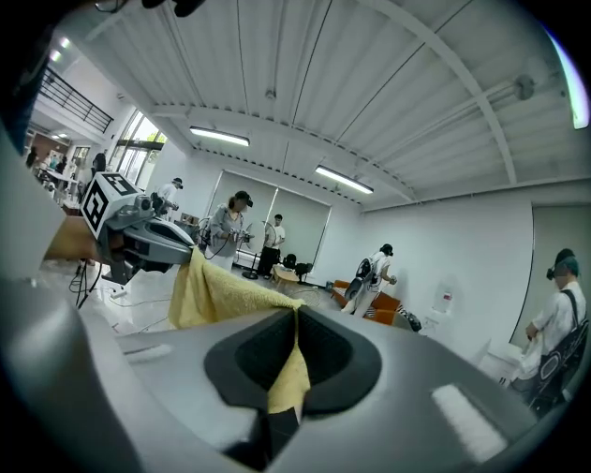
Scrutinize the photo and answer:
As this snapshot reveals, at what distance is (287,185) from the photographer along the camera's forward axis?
414.9 cm

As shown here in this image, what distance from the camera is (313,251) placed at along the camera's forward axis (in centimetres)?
454.5

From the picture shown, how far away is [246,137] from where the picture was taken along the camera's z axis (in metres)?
2.528

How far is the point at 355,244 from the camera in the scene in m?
4.521

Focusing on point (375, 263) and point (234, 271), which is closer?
point (375, 263)

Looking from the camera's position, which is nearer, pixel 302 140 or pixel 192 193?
pixel 302 140

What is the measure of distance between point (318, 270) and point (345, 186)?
8.719 ft

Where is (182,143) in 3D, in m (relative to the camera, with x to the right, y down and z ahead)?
(-3.195, -2.623, 2.933)

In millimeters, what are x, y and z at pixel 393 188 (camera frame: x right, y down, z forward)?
(1927, -936, 2386)

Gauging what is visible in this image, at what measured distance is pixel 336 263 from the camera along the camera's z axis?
4563 millimetres

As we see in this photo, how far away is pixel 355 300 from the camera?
8.087 ft

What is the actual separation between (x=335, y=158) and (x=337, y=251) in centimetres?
306.8

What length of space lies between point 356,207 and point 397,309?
3.329m

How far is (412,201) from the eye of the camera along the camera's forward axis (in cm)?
252.4

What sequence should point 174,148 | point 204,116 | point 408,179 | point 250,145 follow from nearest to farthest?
point 204,116 → point 408,179 → point 250,145 → point 174,148

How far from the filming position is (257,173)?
4004mm

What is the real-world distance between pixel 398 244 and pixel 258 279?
3558mm

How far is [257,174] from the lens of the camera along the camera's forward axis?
400.7 cm

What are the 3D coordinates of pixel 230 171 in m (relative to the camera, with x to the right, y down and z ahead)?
(-1.971, -1.977, 3.900)

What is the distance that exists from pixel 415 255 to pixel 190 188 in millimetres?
6108

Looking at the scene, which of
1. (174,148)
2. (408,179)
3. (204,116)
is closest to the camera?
(204,116)

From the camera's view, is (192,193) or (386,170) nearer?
(386,170)

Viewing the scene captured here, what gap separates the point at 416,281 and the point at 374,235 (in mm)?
1823
